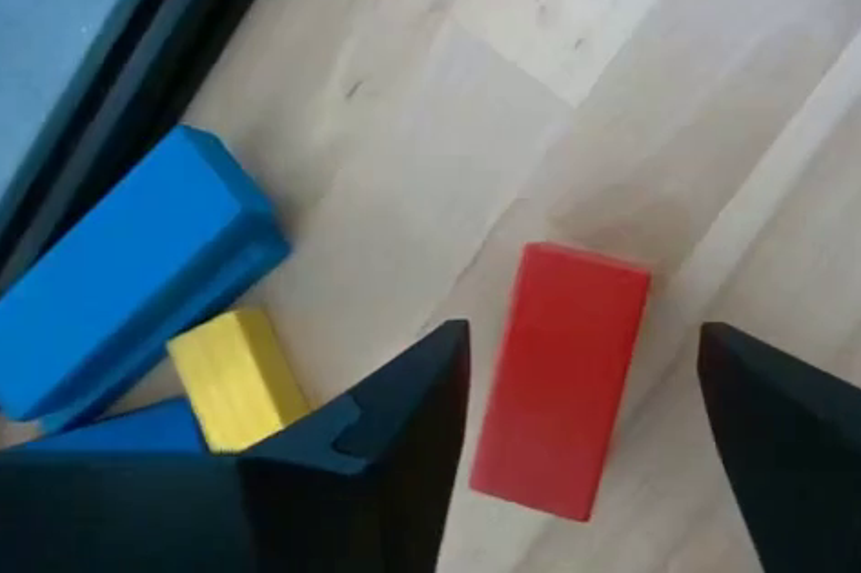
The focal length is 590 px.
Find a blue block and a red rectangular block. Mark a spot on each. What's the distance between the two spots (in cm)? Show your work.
Blue block: at (111, 299), depth ≈ 15.1 cm
Red rectangular block: at (556, 381), depth ≈ 13.3 cm
Offset in the image plane ≈ 11.5 cm
Depth offset = 15.1 - 13.3 = 1.8 cm
Straight-line distance = √(offset in the image plane² + depth offset²) = √(11.5² + 1.8²) = 11.6 cm
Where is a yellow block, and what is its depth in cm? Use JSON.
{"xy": [241, 371], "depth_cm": 16.2}
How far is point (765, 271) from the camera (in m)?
0.155
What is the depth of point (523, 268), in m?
0.133
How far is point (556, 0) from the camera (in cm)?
16.1
